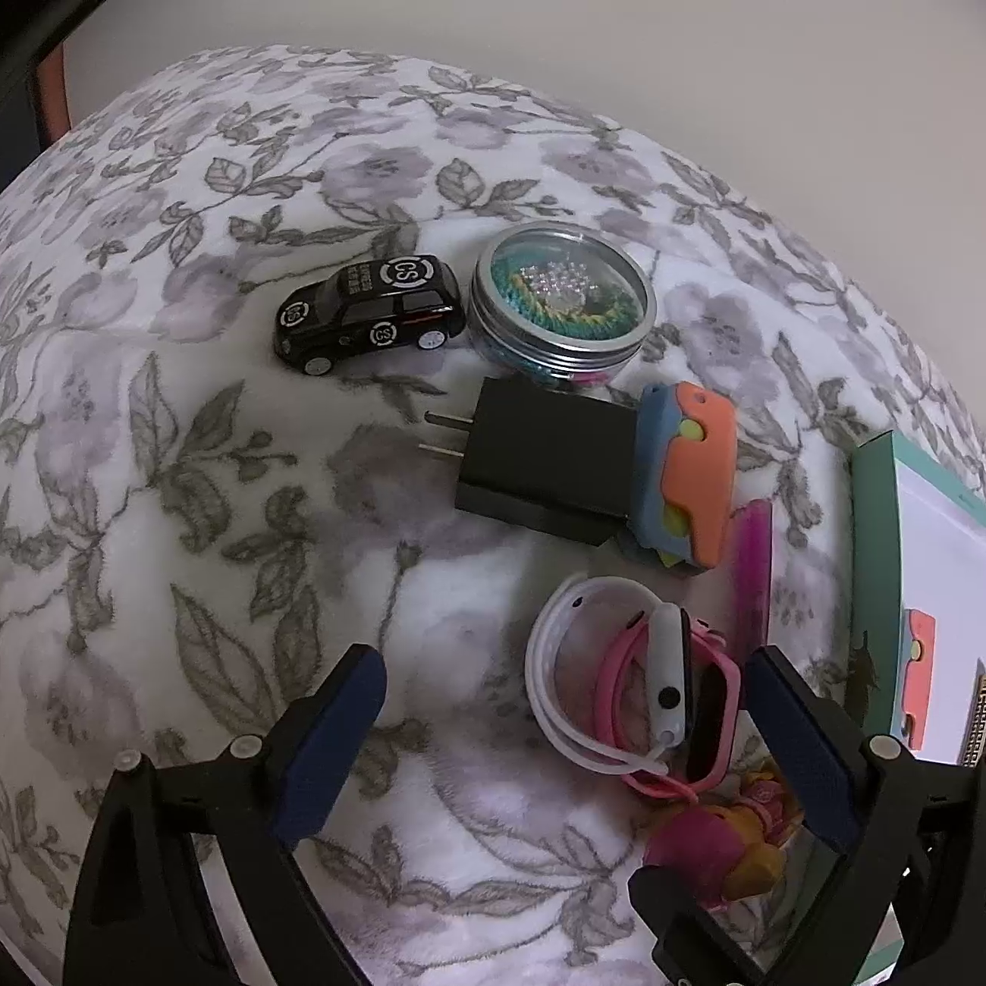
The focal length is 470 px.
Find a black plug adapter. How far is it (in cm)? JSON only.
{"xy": [547, 460], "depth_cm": 13.4}
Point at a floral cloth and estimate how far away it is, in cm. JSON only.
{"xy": [185, 522], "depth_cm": 11.9}
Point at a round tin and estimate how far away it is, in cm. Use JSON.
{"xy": [560, 303], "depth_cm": 15.2}
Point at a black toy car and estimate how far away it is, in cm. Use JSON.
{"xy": [371, 306], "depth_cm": 13.6}
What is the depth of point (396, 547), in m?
0.14
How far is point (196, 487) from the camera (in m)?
0.12
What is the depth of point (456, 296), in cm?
15.1
